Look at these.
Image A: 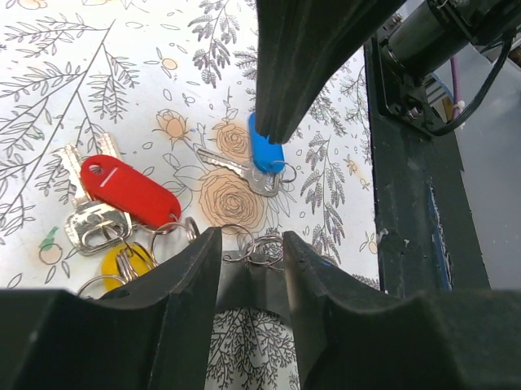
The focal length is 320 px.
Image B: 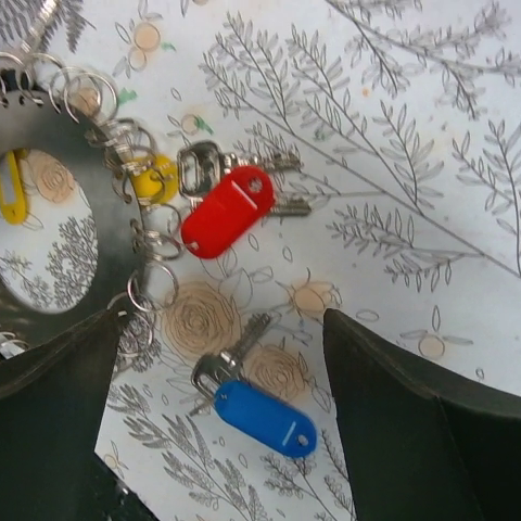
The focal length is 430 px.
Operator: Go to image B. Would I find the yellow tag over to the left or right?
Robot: left
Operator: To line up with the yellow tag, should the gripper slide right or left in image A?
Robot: left
